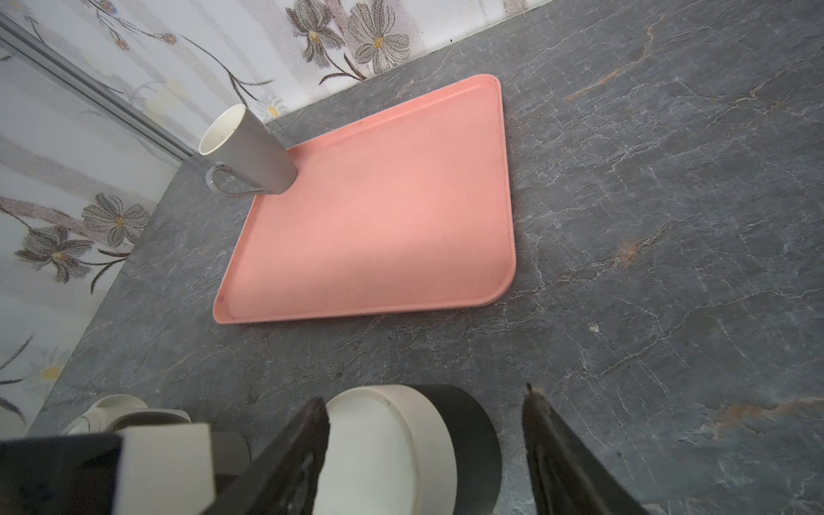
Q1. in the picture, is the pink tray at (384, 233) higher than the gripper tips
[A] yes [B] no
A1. A

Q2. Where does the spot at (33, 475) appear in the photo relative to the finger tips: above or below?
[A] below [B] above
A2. A

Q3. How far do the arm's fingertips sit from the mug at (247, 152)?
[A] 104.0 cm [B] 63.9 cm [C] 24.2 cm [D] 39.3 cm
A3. D

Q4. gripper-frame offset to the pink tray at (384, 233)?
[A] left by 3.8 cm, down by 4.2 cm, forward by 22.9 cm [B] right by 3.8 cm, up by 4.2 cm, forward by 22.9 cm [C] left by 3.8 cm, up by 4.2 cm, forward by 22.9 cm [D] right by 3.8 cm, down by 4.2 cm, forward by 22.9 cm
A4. A

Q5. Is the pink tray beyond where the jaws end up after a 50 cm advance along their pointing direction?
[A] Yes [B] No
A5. B

